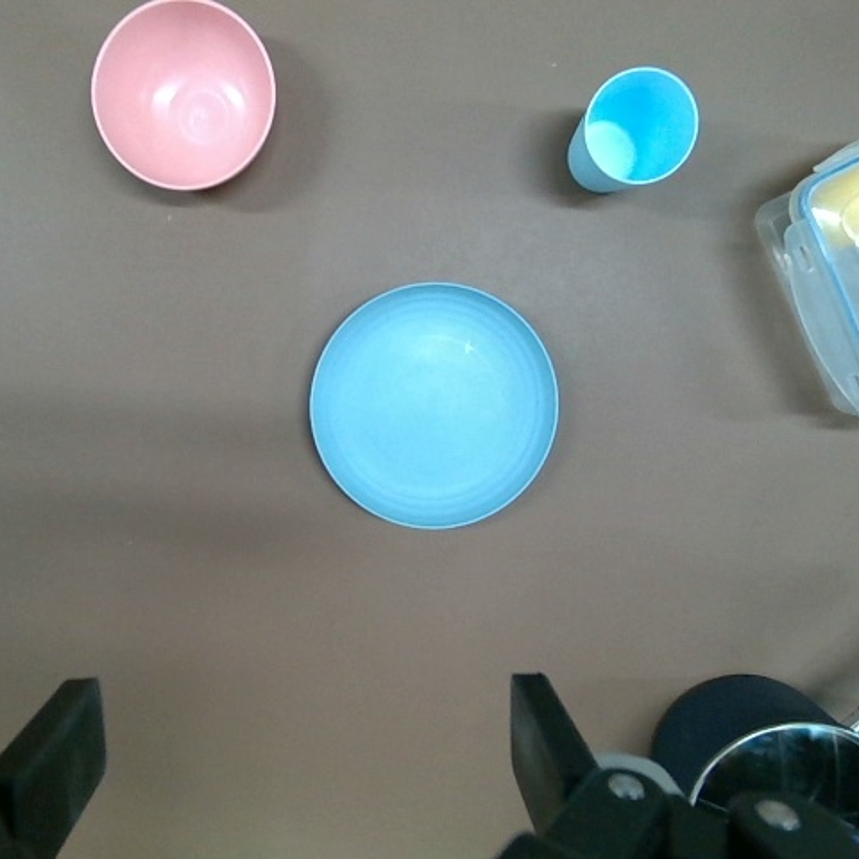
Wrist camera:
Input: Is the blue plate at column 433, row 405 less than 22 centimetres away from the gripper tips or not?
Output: no
